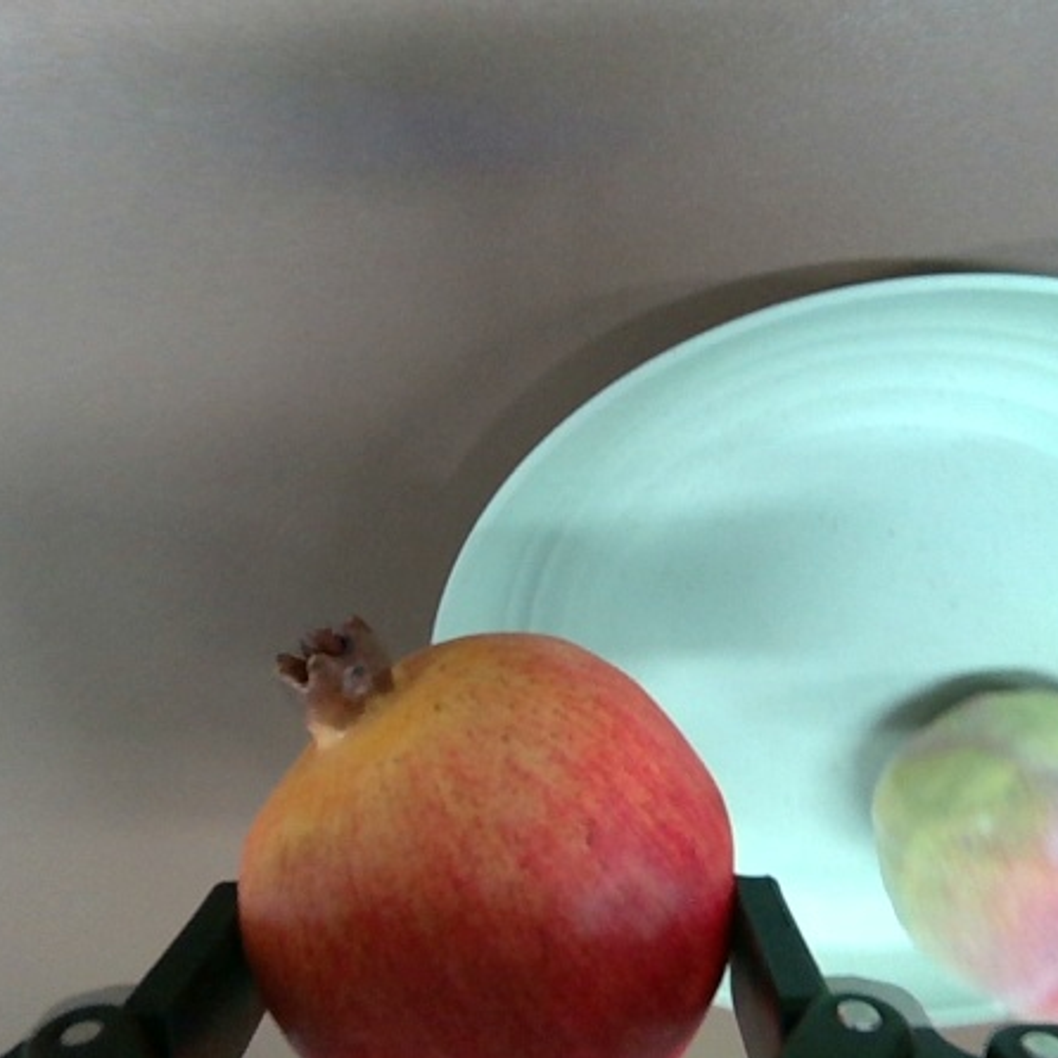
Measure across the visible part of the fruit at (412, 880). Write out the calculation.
Physical size ≈ 7.1 cm
Edges: (240, 867), (730, 906)
Size in the image = √((730 - 240)² + (906 - 867)²) = 492 px
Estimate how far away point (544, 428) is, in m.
0.212
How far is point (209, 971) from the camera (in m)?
0.127
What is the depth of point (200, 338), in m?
0.210
